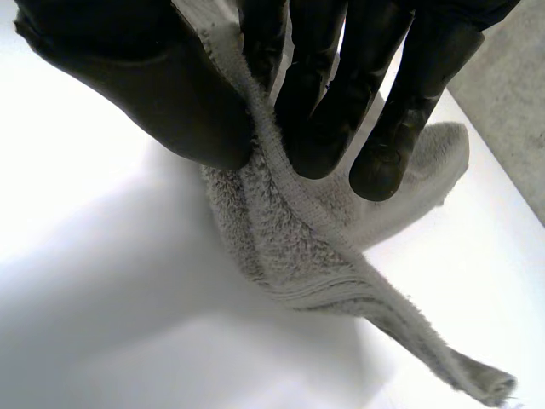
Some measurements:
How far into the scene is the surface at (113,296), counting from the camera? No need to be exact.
0.18 metres
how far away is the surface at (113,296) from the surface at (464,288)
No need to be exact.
0.34 metres
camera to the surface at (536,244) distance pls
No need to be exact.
0.53 metres
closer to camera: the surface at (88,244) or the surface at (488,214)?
The surface at (88,244)
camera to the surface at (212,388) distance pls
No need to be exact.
0.18 metres
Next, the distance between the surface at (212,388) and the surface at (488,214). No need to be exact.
0.47 metres
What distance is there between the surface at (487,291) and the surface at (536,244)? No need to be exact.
0.24 metres
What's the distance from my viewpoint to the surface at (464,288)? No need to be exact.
0.35 metres
